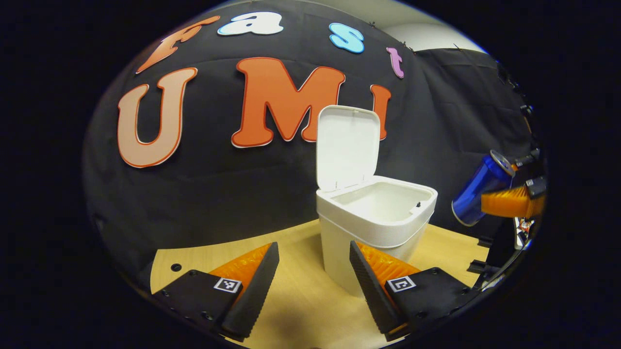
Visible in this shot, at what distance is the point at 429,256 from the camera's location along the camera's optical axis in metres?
0.34

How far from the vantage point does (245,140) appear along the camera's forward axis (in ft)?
1.17

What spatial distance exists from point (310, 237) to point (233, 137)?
0.45 m

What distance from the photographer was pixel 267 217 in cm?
47.7

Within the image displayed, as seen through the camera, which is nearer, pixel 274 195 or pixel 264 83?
pixel 264 83

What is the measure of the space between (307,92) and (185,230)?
1.952 feet

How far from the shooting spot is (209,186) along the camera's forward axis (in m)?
0.35

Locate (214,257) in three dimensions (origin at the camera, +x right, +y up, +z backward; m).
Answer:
(-0.305, -0.286, -0.363)

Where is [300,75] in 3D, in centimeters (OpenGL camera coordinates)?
(-2.9, 34.6, -36.6)

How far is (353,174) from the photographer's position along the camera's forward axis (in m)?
0.34

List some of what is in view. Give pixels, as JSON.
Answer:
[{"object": "bin", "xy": [376, 228]}]

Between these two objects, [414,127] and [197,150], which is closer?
[197,150]

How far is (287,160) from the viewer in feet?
1.48

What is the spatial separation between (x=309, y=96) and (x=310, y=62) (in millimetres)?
154

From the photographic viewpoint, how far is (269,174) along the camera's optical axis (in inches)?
17.28

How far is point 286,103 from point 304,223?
0.50 metres

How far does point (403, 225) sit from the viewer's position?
160 millimetres
